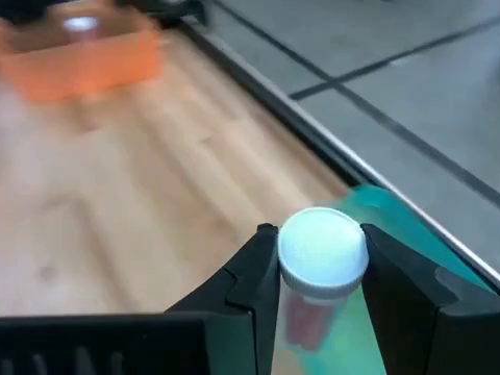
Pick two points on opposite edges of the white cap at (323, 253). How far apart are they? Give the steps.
Actual size ≈ 2.5 cm
Opposite edges: (318, 208), (328, 299)
Size in the image = √((328 - 318)² + (299 - 208)²) = 92 px
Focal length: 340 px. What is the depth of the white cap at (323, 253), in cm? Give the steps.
Distance = focal length × actual size / size in the image = 340 × 2.5 / 92 = 9.2 cm
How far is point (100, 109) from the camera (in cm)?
42.0
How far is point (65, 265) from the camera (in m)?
0.28
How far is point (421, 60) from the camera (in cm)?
224.1
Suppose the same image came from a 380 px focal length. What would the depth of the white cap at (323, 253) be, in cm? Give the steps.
Distance = focal length × actual size / size in the image = 380 × 2.5 / 92 = 10.3 cm
